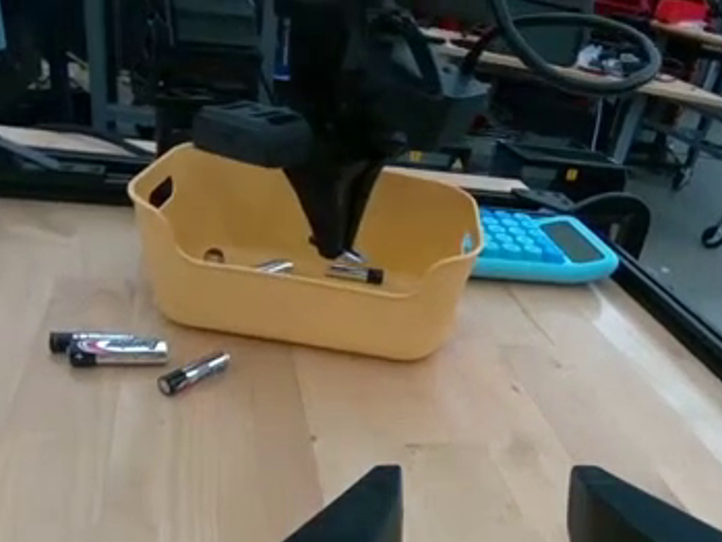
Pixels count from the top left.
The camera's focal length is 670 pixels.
Measuring the battery seen at (139, 350)'s sideways offset from the gripper along the camera's right-to-left axis, is it positive or negative? Answer: Positive
If you were aiming the camera, would you swing it right or left to put the battery seen at (139, 350) dead centre? Answer: Left
